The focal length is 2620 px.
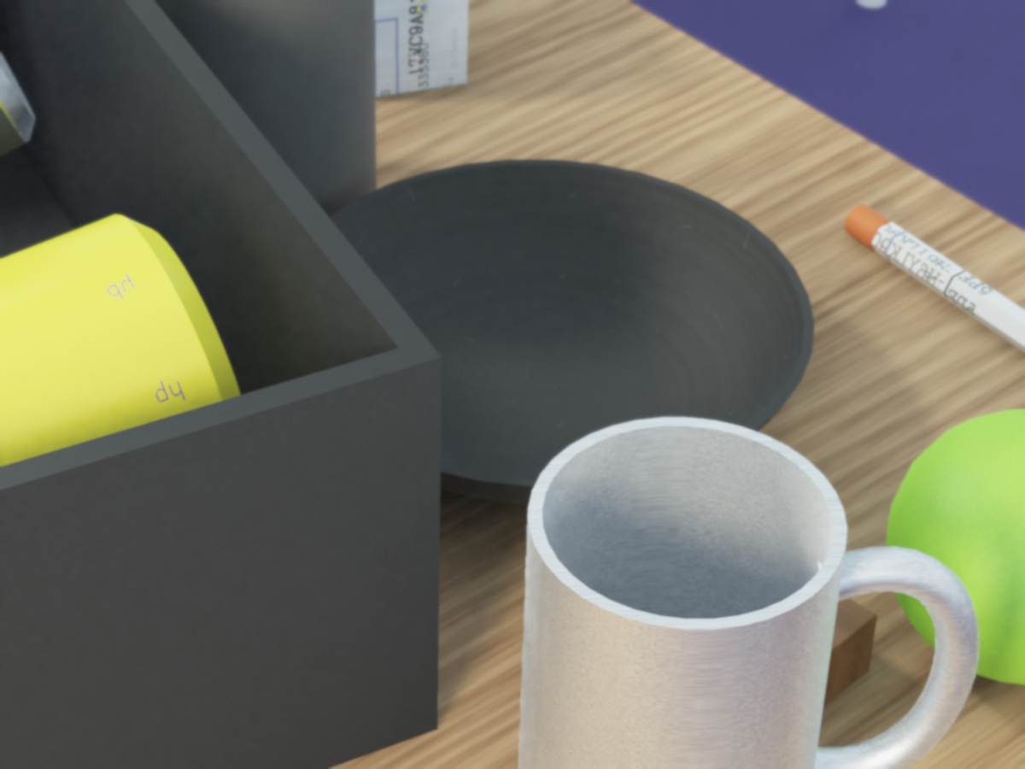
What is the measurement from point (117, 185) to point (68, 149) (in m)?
0.05

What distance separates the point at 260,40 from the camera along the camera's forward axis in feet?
2.45

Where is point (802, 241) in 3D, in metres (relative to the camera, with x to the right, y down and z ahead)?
(0.093, -0.046, 0.837)

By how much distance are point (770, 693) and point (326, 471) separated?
0.11m

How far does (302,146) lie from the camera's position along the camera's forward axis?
775 millimetres

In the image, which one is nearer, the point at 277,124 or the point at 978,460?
the point at 978,460

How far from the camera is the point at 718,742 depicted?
564 millimetres

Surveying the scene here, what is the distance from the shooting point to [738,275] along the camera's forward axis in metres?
0.78

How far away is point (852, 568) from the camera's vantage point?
58.0 cm

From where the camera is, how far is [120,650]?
23.45 inches

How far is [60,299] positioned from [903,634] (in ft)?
0.79

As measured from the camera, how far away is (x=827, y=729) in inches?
26.34

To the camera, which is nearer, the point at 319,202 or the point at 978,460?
the point at 978,460

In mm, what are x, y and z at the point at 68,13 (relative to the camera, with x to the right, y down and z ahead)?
(-129, -108, 763)

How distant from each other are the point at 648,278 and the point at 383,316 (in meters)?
0.21

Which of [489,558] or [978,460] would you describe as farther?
[489,558]

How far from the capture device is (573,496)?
0.59m

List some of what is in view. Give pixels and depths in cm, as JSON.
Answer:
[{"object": "bowl", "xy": [579, 308], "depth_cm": 79.9}]
